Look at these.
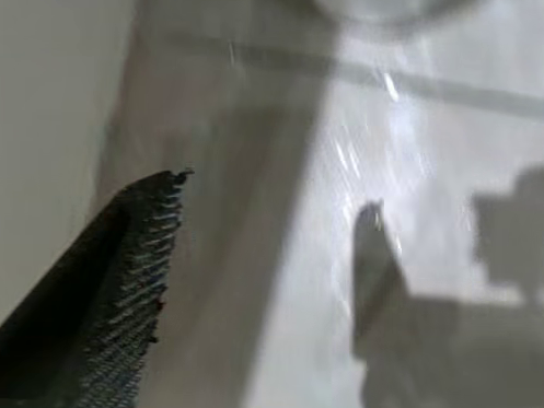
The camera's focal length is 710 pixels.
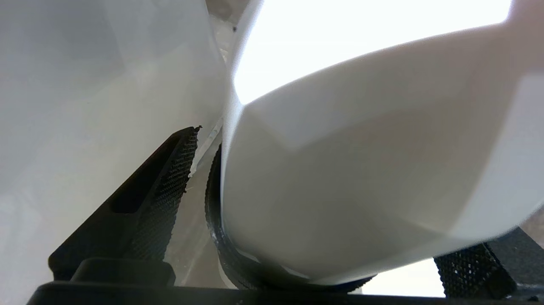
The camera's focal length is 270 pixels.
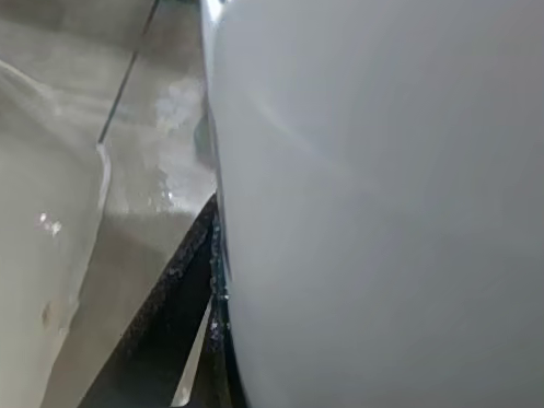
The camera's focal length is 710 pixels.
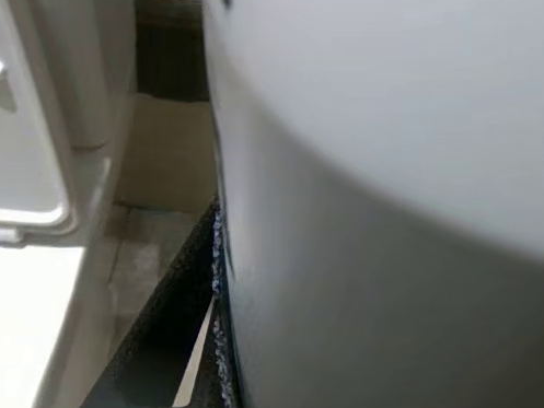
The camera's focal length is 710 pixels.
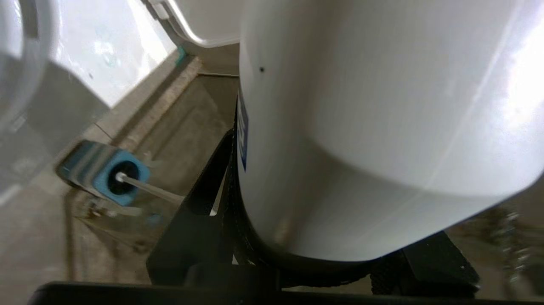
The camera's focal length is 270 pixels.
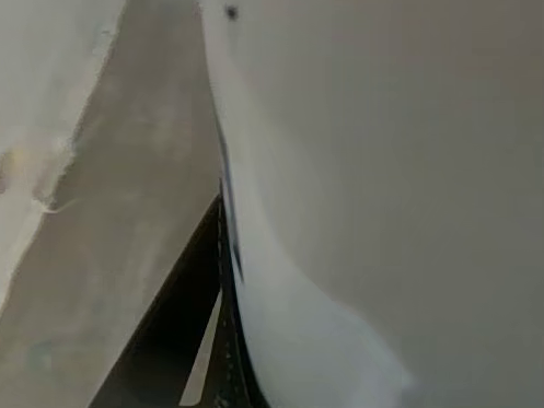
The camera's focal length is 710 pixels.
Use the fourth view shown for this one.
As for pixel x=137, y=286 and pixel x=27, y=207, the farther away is pixel x=137, y=286.
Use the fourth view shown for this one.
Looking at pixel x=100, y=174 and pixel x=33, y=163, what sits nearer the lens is pixel x=33, y=163.
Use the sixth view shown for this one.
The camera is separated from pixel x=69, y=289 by 29.7cm.
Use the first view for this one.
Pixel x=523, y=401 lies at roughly 26.6cm from the camera.
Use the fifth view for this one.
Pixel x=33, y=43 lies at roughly 26.1cm from the camera.
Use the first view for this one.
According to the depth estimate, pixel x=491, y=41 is 28.3cm from the camera.
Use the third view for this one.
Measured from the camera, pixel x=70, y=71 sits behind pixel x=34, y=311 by 10.1cm.
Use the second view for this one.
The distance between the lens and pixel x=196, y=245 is 25.8cm.
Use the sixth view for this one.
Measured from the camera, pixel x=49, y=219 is 30.3cm away.
